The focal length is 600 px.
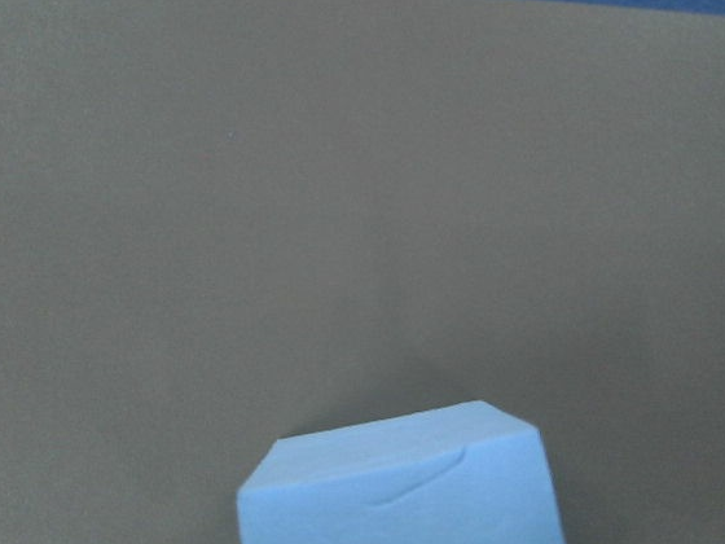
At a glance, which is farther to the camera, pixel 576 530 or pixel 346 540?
pixel 576 530

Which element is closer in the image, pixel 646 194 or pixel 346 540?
pixel 346 540

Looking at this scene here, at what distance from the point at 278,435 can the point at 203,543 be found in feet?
0.124

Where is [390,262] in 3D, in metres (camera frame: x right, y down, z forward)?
(0.009, -0.003, 0.187)

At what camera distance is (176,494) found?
0.587 ft

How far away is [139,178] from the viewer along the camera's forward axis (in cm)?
19.0

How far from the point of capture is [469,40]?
0.195 m

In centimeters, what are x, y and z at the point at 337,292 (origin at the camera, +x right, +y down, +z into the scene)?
(-0.8, 0.6, 18.6)

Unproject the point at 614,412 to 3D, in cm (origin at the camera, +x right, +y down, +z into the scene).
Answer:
(7.6, 4.2, 18.1)

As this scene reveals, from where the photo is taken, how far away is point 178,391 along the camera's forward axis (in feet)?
0.599

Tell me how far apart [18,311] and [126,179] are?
0.172 feet

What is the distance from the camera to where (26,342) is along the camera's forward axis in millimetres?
184

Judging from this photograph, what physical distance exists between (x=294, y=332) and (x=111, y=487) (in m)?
0.071

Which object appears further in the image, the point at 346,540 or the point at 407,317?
the point at 407,317

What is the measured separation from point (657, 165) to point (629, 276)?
0.037 metres

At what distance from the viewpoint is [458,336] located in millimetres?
184

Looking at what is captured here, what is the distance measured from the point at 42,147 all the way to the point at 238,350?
0.091 metres

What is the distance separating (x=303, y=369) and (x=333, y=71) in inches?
3.76

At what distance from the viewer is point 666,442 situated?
7.09 inches

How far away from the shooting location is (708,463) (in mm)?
179

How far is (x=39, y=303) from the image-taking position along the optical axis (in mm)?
186
